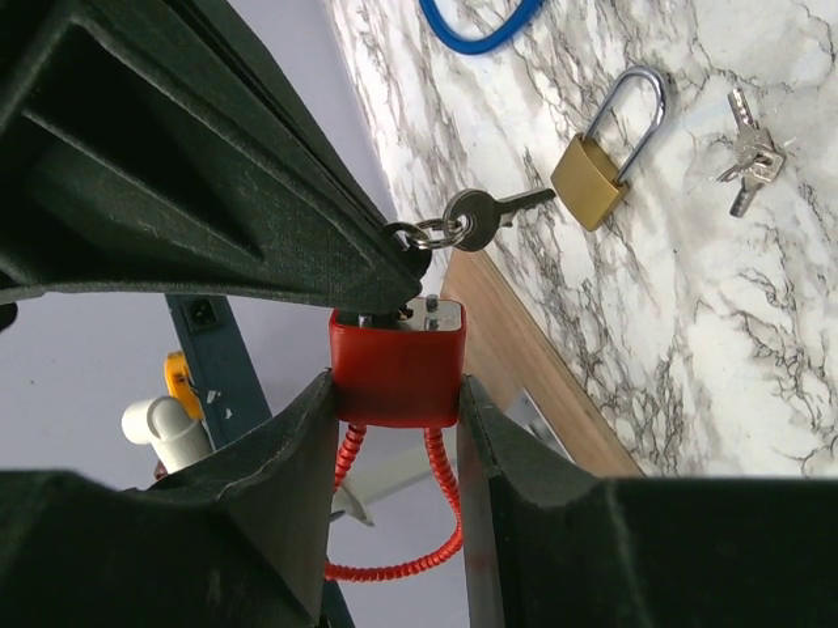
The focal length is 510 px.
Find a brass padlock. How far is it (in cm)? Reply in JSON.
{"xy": [589, 183], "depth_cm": 36.4}
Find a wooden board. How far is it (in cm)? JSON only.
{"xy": [511, 356], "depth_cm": 55.3}
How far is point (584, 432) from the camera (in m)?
0.477
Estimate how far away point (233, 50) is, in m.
0.102
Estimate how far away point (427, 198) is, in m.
0.636
